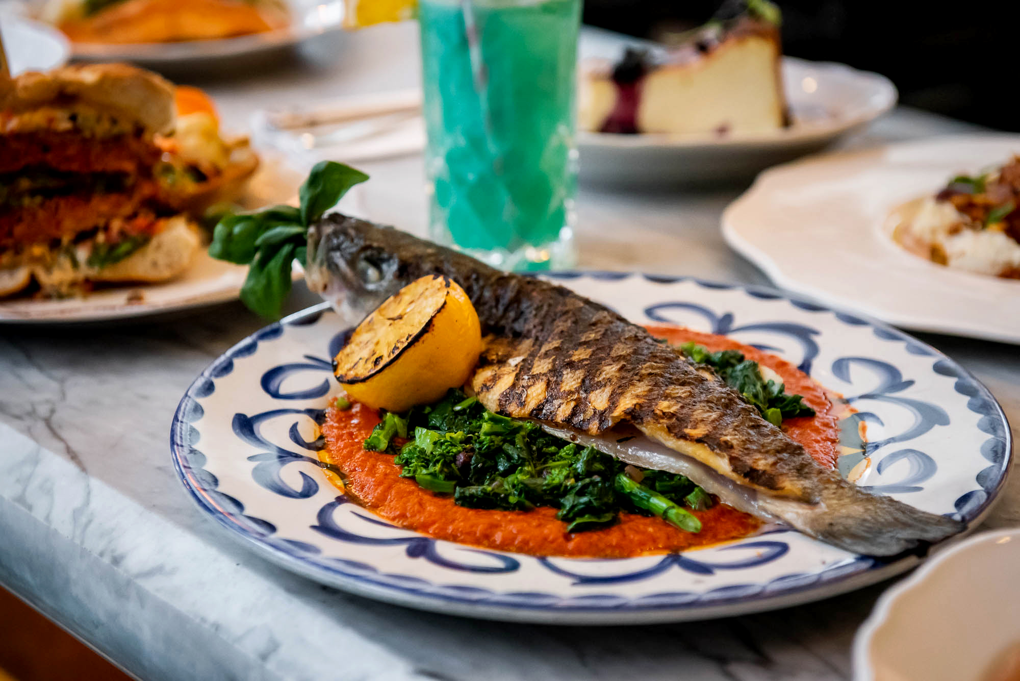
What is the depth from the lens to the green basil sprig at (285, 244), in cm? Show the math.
Opposite edges: (343, 164), (250, 310)
True span across the view ≈ 7.3 cm
Apparent span = √((343 − 250)² + (310 − 164)²) = 173 px
Focal length ≈ 1980 px
Depth = focal length × true span ÷ apparent span = 1980 × 7.3 ÷ 173 = 83.5 cm
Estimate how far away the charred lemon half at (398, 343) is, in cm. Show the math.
Opposite edges: (347, 393), (472, 305)
True span across the view ≈ 6.0 cm
Apparent span = √((472 − 347)² + (393 − 305)²) = 153 px
Depth = focal length × true span ÷ apparent span = 1980 × 6.0 ÷ 153 = 77.6 cm
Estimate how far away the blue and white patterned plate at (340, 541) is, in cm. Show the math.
Opposite edges: (174, 447), (1009, 447)
True span across the view ≈ 30.8 cm
Apparent span = 1009 − 174 = 835 px
Depth = focal length × true span ÷ apparent span = 1980 × 30.8 ÷ 835 = 73.0 cm
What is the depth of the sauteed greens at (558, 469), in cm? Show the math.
Opposite edges: (385, 412), (697, 530)
True span across the view ≈ 12.4 cm
Apparent span = √((697 − 385)² + (530 − 412)²) = 334 px
Depth = focal length × true span ÷ apparent span = 1980 × 12.4 ÷ 334 = 73.5 cm
